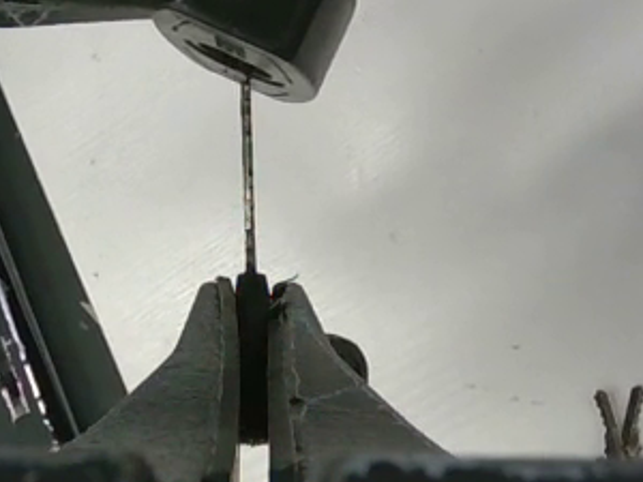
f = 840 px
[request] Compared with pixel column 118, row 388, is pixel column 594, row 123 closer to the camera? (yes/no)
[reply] Yes.
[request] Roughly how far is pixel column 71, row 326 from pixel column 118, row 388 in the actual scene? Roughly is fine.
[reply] 45 millimeters.
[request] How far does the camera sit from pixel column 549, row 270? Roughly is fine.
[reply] 353 millimeters.
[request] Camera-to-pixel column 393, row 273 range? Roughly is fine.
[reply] 374 millimeters.
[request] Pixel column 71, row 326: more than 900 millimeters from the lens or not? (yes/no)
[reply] No.
